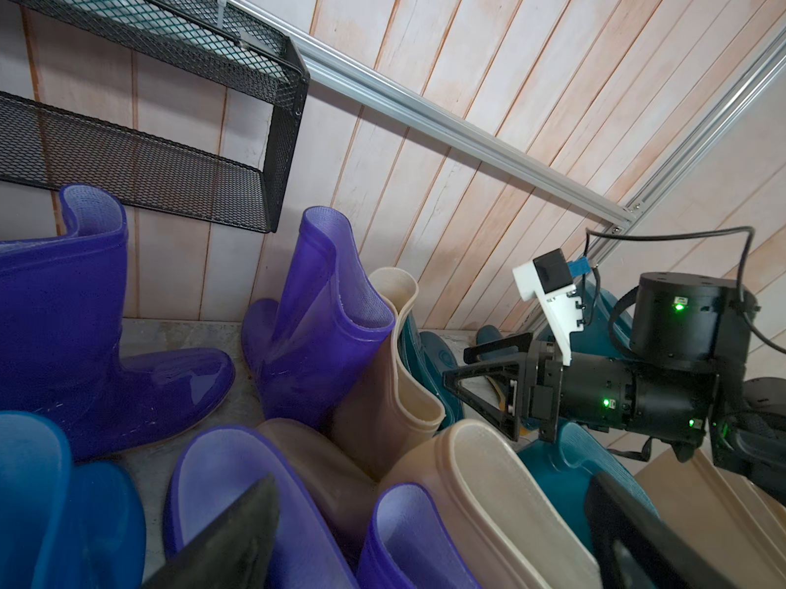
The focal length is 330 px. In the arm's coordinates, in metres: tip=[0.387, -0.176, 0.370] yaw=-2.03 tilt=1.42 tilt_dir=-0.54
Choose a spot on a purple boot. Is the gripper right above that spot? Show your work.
Purple boot: pixel (45, 287)
Spot straight below the gripper: (344, 578)
Gap right in the picture ≈ -0.198 m
Gap up in the picture ≈ 0.114 m
Picture right, in the arm's axes = (cos(yaw), sin(yaw)) = (cos(-2.03), sin(-2.03)) = (-0.443, -0.896)
Picture up, in the arm's axes = (-sin(yaw), cos(yaw)) = (0.896, -0.443)
Move = gap right × picture right + gap up × picture up = -0.198 × (-0.443, -0.896) + 0.114 × (0.896, -0.443) = (0.190, 0.127) m
Goal = tip + move = (0.387, -0.176) + (0.190, 0.127) = (0.577, -0.049) m
Distance to move = √(0.190² + 0.127²) = 0.229 m
Lined up (within 0.02 m)? 0.229 ≥ 0.02, so no
